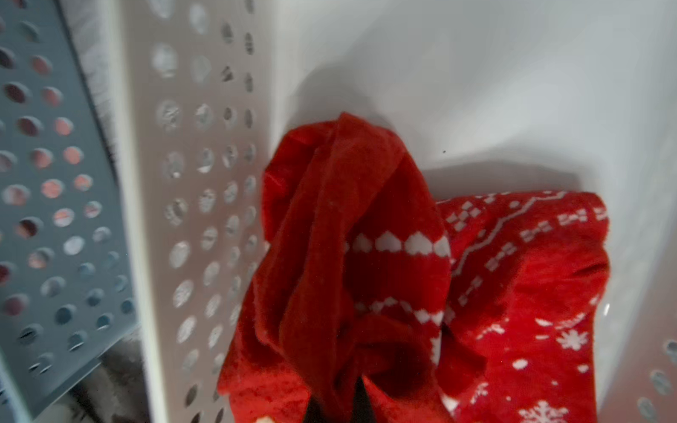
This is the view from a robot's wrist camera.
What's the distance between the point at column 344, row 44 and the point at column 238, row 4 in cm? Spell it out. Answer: five centimetres
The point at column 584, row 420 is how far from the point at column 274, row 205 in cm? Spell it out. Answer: nineteen centimetres
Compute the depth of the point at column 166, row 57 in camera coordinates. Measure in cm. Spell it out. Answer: nine centimetres
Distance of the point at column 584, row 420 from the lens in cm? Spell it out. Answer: fifteen centimetres
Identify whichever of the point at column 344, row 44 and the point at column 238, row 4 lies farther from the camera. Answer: the point at column 344, row 44
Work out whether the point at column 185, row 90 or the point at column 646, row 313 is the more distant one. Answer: the point at column 646, row 313
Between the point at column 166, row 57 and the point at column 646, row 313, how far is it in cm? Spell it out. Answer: twenty-two centimetres
